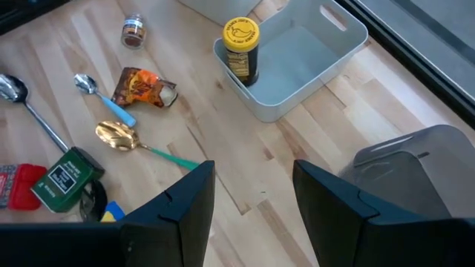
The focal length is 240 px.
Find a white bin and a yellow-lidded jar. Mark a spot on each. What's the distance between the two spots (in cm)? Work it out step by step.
White bin: pixel (307, 47), depth: about 42.7 cm
Yellow-lidded jar: pixel (241, 33), depth: about 31.5 cm
Offset across the image: about 12.1 cm
Depth offset = 42.7 - 31.5 = 11.2 cm
Distance = sqrt(offset across the image^2 + depth offset^2) = sqrt(12.1^2 + 11.2^2) = 16.5 cm
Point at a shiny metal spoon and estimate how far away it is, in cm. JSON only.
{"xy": [13, 90], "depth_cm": 42.4}
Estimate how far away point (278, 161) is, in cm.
36.8
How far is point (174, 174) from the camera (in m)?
0.373
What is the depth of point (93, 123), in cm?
41.2
